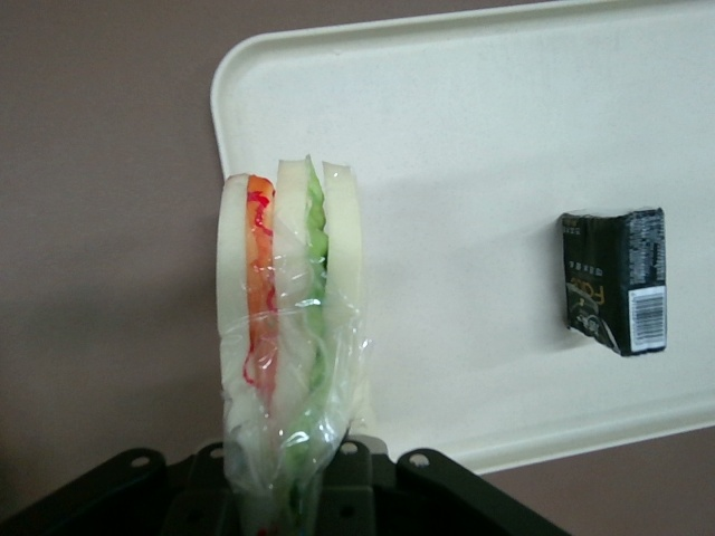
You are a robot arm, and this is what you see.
How much further away from here is the point at (505, 336) than the point at (622, 309)? Answer: ~5.1cm
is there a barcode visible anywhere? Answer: yes, there is
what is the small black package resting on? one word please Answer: tray
Could you figure out which of the point at (359, 55) and the sandwich at pixel (293, 324) is farther away? Answer: The point at (359, 55)
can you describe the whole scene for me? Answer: a black gripper at the bottom is holding a sandwich in clear plastic wrap, with white bread and red-orange and green fillings. behind it is an off-white tray on a brownish surface, and a small black package with a white barcode label sits on the tray to the right.
The sandwich at pixel (293, 324) is how far from the point at (282, 76)? Answer: ~17.1cm
